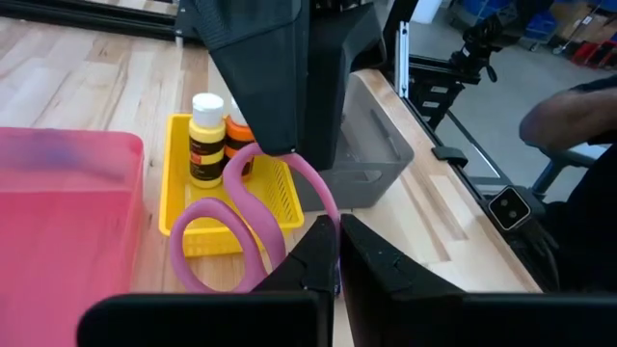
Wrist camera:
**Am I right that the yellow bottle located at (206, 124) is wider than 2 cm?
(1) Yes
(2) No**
(1) Yes

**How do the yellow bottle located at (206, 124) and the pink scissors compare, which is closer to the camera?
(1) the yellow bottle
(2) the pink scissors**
(2) the pink scissors

